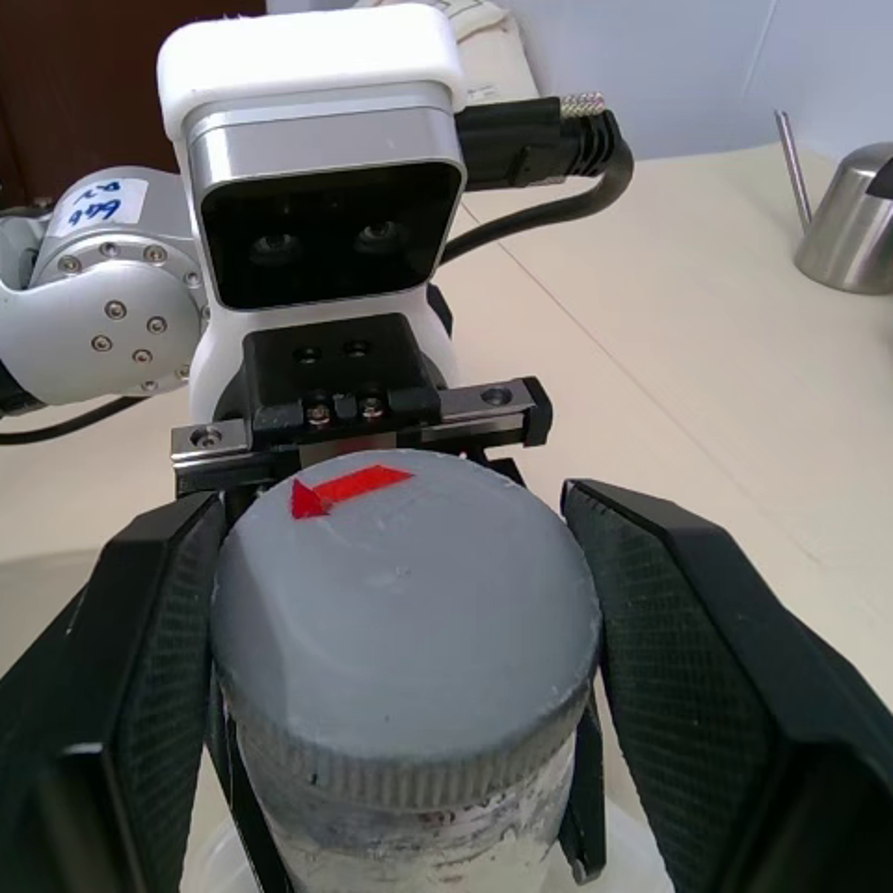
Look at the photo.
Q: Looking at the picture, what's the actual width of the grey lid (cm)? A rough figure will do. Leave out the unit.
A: 5
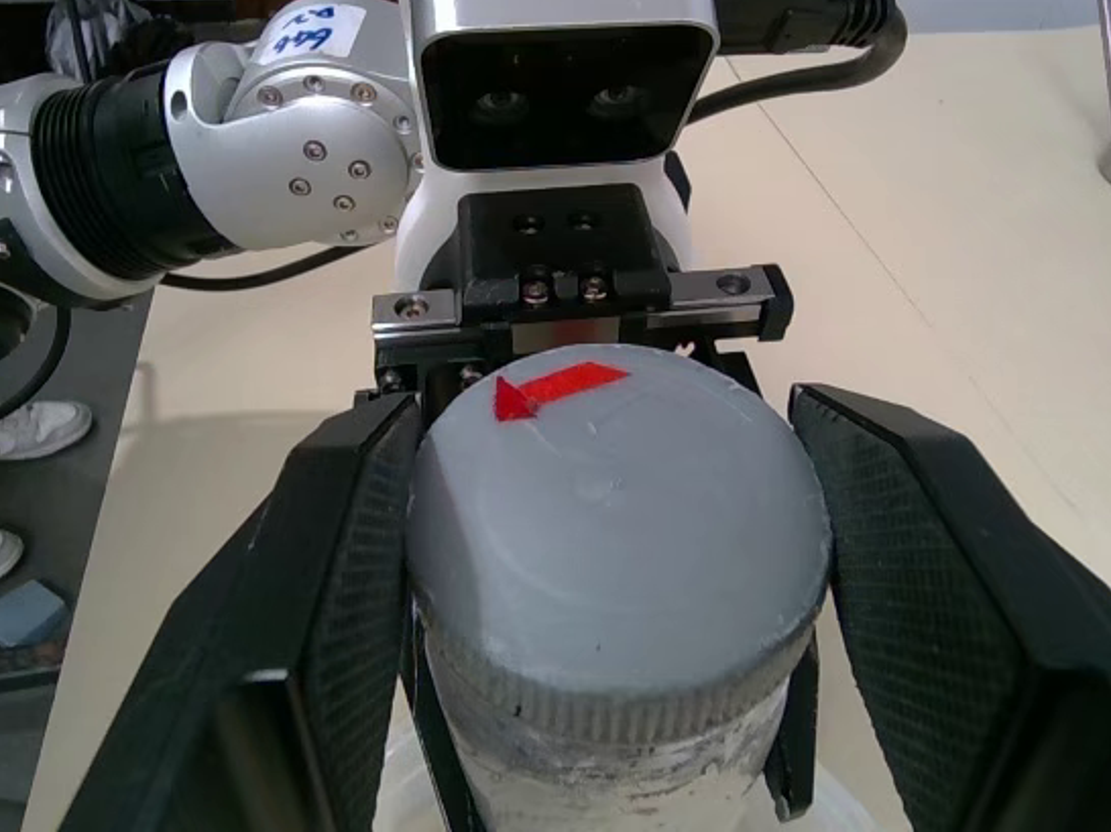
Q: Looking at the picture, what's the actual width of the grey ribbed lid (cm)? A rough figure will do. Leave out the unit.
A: 5
